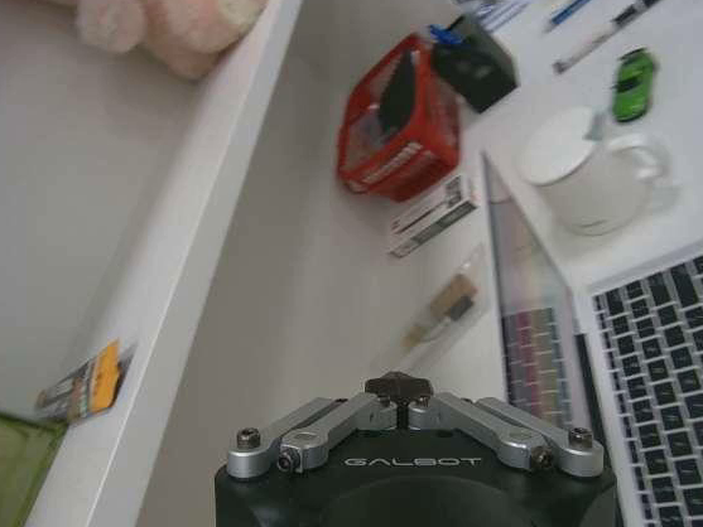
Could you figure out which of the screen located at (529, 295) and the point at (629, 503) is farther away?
The screen located at (529, 295)
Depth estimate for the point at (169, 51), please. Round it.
Roughly 55 centimeters
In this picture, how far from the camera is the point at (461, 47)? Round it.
Roughly 67 centimeters
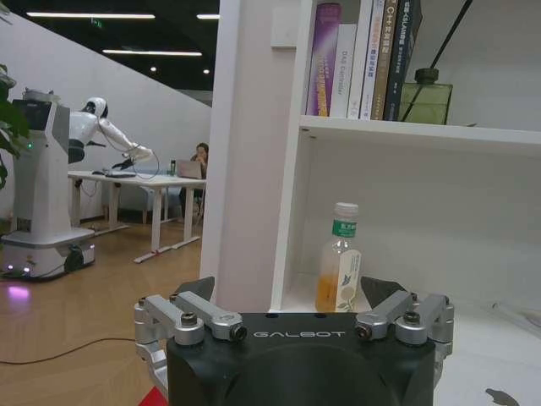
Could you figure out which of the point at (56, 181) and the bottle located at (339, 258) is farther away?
The point at (56, 181)
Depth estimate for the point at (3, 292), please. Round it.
Roughly 219 centimeters
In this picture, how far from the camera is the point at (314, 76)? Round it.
Roughly 60 centimeters
